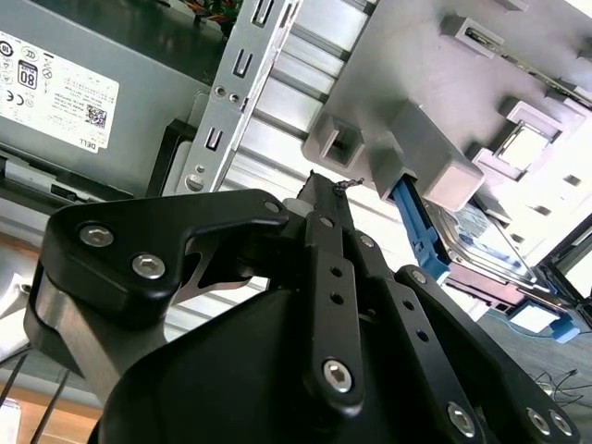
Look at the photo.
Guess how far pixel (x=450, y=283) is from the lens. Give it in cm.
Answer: 23.9 centimeters
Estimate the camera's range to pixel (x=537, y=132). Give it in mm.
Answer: 322 millimeters
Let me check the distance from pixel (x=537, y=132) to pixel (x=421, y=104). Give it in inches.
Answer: 4.2 inches
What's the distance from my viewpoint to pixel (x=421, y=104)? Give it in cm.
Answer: 32.5 centimeters
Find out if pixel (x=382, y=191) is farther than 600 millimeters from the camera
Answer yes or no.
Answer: No
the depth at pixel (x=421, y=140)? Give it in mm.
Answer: 262 millimeters
